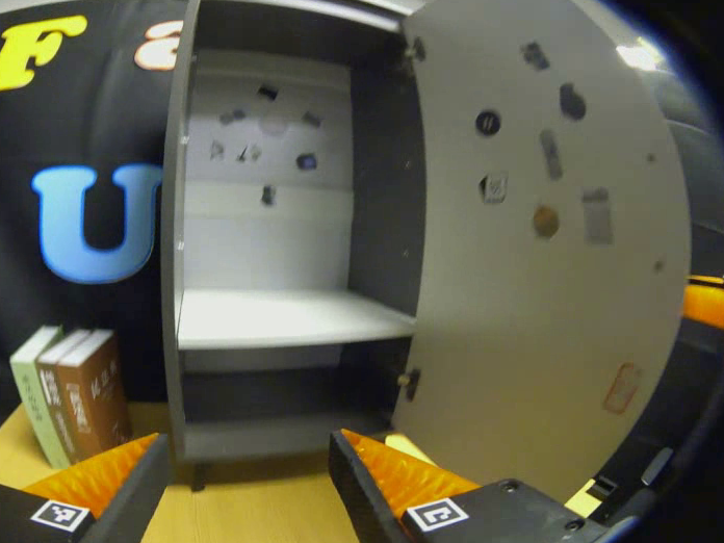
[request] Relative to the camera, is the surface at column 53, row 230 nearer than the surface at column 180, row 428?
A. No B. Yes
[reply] A.
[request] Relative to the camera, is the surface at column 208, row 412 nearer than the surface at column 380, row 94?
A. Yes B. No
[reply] A.
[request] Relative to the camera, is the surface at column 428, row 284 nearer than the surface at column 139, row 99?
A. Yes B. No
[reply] A.
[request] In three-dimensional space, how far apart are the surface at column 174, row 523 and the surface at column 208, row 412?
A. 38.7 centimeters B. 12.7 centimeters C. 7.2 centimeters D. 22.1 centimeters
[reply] D.
